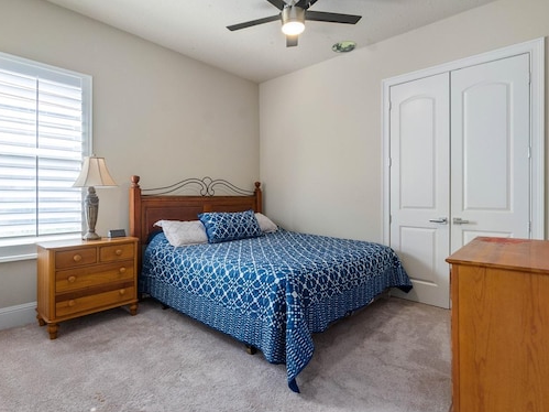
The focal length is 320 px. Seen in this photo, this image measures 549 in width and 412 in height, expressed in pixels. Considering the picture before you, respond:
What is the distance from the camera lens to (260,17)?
302 cm

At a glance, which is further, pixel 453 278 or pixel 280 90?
pixel 280 90

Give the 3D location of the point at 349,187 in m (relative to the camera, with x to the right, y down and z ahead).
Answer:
(0.90, -0.22, 3.84)

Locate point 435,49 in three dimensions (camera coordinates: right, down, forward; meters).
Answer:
(1.60, -1.57, 3.18)

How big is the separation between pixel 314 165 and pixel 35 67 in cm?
306

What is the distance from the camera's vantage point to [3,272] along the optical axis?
2.61 metres

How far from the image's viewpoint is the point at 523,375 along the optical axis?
1.17 m

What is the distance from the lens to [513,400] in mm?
1186

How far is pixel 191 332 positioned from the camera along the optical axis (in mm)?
2641

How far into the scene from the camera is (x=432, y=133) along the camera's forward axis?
3.22m

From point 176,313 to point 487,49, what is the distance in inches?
148

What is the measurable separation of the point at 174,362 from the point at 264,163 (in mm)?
3175

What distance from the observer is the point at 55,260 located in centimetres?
245

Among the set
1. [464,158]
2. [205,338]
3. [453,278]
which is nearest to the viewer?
[453,278]

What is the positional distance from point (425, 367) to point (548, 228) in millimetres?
1612

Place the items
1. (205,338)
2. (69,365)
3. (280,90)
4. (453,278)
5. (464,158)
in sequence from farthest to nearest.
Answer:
(280,90), (464,158), (205,338), (69,365), (453,278)

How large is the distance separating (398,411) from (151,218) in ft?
9.31

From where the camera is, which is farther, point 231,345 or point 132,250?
point 132,250

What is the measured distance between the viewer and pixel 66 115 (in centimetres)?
290

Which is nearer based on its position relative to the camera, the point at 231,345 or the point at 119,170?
the point at 231,345

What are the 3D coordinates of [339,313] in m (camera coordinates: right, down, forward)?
(0.49, 0.81, 2.43)

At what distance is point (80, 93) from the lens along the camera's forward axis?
118 inches

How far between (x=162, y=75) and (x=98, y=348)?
9.42 feet
